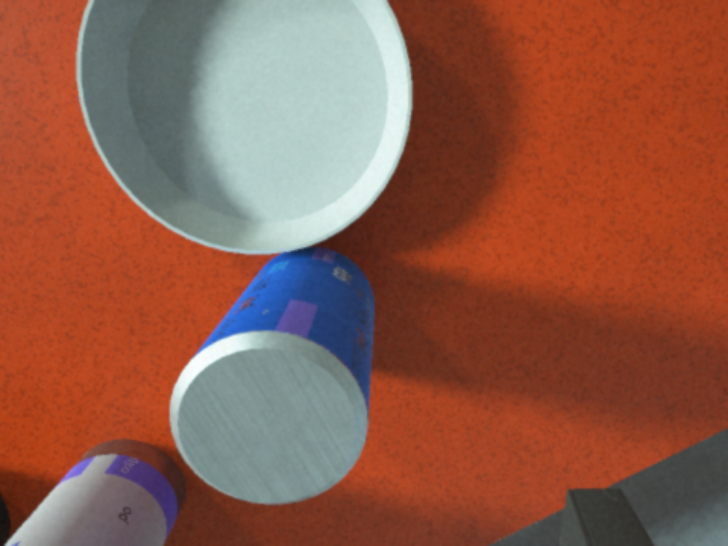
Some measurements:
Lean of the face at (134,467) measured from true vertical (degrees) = 0
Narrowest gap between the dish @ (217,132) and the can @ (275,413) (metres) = 0.004
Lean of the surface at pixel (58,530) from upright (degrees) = 0
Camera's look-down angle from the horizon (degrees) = 73
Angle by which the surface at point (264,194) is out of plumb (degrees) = 90
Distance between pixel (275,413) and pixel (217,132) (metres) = 0.150
